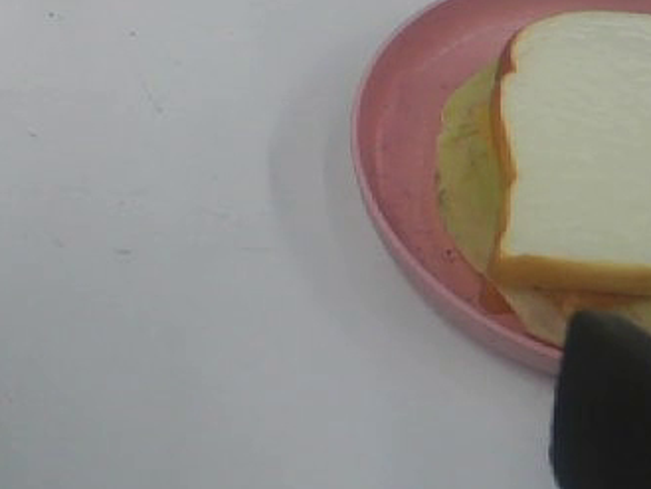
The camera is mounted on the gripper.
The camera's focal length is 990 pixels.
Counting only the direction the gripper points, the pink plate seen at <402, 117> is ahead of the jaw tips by 32.3 centimeters.
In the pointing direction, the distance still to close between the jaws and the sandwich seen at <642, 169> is 24.4 centimeters.
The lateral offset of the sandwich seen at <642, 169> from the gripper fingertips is 14.9 centimeters right.
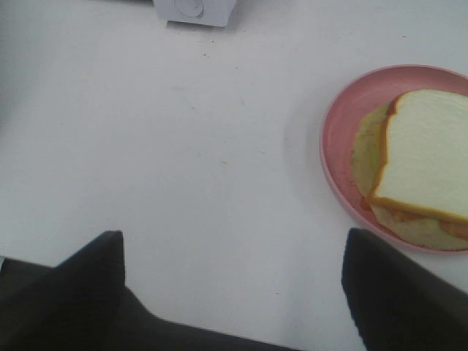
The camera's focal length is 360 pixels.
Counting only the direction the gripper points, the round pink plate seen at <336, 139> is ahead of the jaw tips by 28.1 centimeters.
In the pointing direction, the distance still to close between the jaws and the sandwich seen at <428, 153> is 21.6 centimeters.
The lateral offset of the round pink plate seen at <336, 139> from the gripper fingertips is 11.8 centimeters right.
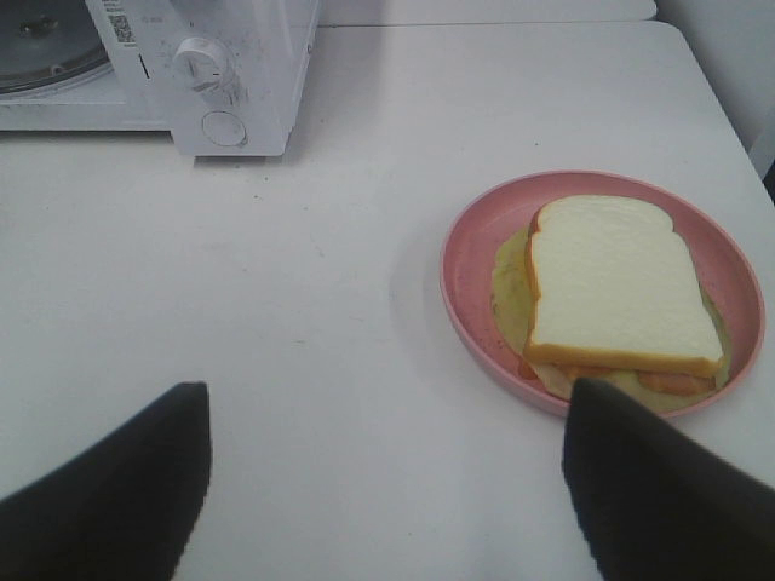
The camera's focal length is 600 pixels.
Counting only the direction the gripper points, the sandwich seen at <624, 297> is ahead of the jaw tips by 24.0 centimeters.
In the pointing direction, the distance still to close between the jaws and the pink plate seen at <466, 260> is 32.2 centimeters.
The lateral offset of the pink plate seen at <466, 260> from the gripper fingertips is 6.6 centimeters right.
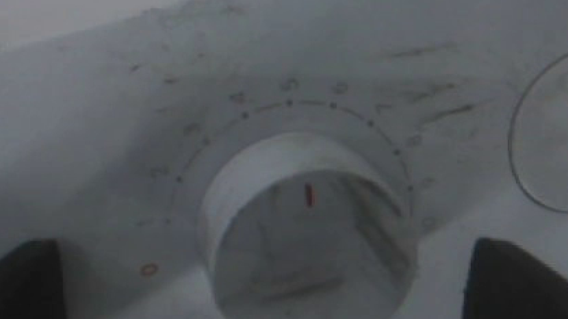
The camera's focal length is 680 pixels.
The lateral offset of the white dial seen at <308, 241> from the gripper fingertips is 0.8 centimeters right.
